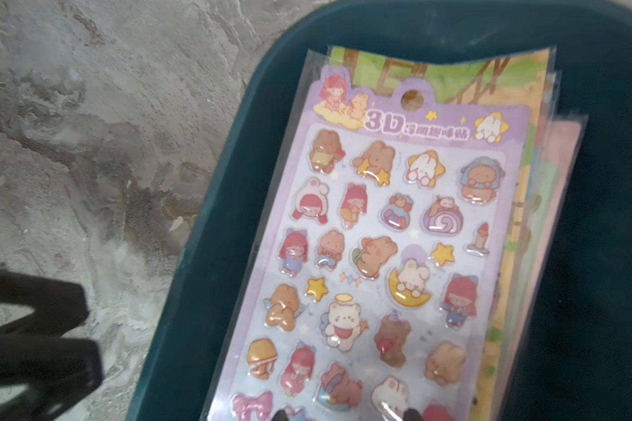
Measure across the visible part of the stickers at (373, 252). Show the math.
Physical size ≈ 1.9 cm
Opposite edges: (359, 272), (386, 235)
Size in the image = √((386 − 359)² + (272 − 235)²) = 46 px
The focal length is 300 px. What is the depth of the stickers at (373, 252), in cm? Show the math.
Distance = focal length × physical size / size in the image = 300 × 1.9 / 46 = 12.4 cm
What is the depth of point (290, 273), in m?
0.13
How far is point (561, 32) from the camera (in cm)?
11.8
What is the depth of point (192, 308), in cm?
13.1
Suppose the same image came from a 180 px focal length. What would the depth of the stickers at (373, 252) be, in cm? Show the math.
Distance = focal length × physical size / size in the image = 180 × 1.9 / 46 = 7.4 cm
